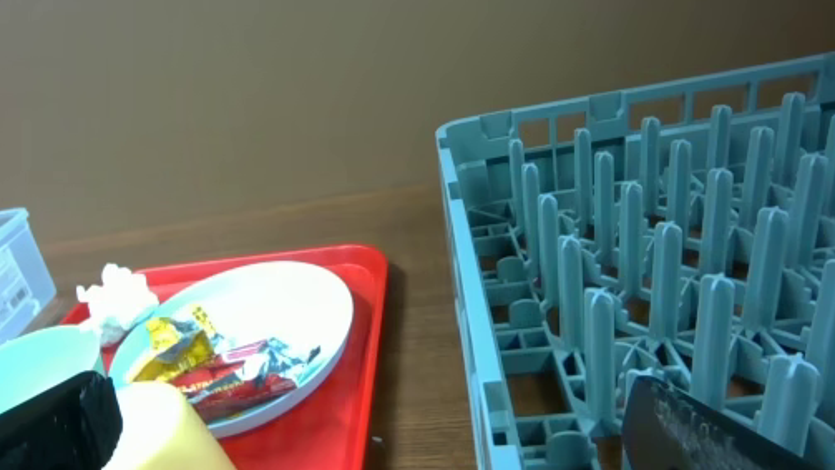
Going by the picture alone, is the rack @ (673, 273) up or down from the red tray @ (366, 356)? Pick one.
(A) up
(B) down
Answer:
A
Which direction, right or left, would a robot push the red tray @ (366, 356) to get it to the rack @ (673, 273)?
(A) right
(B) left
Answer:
A
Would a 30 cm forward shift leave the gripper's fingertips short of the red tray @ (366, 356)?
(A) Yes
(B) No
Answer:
B
